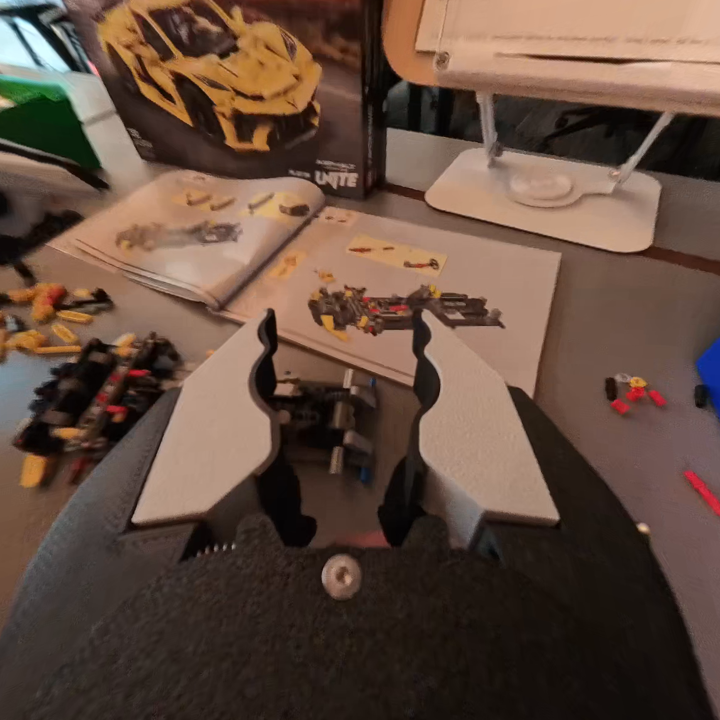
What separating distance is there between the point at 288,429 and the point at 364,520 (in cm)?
7.2

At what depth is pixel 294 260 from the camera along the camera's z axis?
32.9 cm

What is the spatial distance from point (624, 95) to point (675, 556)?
11.39 inches

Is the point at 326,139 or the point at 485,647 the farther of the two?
the point at 326,139

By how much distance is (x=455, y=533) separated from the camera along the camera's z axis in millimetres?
70

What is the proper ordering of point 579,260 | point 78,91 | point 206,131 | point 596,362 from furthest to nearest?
point 78,91 → point 206,131 → point 579,260 → point 596,362

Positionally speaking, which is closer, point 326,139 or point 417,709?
point 417,709

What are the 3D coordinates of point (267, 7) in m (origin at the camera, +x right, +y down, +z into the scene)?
(-0.085, -0.321, 0.288)

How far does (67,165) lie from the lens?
256 millimetres

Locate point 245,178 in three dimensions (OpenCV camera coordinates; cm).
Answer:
(-15.7, -24.8, 44.1)

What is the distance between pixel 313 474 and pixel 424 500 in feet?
0.49

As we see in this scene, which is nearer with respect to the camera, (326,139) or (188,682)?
(188,682)

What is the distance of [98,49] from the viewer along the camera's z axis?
1.259 feet

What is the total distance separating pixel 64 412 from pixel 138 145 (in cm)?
46.2

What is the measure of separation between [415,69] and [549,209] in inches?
7.69

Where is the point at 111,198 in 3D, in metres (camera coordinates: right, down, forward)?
(-0.337, -0.219, 0.432)

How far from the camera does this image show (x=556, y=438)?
7.9cm

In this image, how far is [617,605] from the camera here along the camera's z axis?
0.05 metres

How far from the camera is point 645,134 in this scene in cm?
169.3

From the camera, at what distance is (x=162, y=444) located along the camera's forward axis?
0.07 meters

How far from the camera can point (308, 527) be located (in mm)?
194

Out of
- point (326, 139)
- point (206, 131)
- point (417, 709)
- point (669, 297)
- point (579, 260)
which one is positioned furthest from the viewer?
point (206, 131)

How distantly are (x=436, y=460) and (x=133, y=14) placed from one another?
54.2 cm
